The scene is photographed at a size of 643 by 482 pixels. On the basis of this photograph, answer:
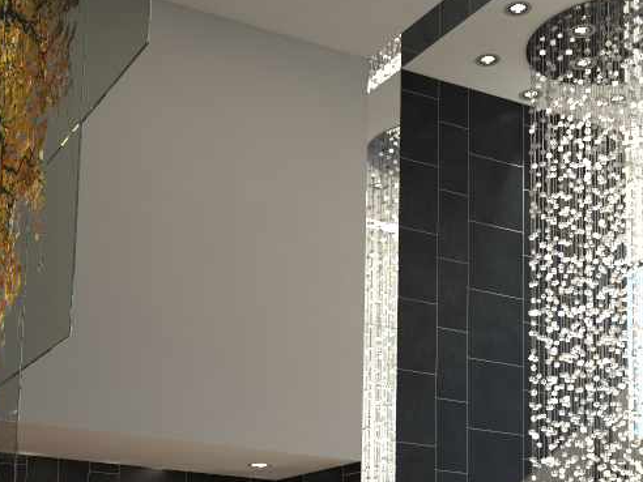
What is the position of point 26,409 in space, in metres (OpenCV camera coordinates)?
(-1.88, 1.05, 7.04)

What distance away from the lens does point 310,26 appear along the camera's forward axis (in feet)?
29.0

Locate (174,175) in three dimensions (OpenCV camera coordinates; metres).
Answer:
(-1.03, -0.45, 8.11)

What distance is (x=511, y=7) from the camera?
873 cm

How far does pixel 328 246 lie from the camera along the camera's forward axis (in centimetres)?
862

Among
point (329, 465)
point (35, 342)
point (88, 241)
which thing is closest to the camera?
point (35, 342)

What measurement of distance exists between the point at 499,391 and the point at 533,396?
2.14 ft

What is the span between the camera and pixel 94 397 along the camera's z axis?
7303 mm

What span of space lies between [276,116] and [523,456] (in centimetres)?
326

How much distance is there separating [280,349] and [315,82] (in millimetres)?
2099

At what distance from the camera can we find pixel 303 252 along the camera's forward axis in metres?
8.49

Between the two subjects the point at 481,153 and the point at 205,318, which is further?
the point at 481,153

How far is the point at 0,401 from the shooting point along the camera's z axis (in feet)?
10.9

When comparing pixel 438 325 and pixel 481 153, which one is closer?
pixel 438 325

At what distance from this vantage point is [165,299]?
25.6 ft

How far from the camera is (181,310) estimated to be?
782 cm

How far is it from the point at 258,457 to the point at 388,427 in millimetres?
1013

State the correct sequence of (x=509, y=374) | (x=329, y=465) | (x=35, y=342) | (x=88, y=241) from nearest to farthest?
(x=35, y=342), (x=88, y=241), (x=329, y=465), (x=509, y=374)

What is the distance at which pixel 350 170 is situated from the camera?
8921mm

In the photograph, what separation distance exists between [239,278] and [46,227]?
500 cm

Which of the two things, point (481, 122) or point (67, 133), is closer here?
point (67, 133)

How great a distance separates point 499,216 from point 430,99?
1.07m

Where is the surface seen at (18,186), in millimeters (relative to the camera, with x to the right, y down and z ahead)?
(-924, -170, 3489)
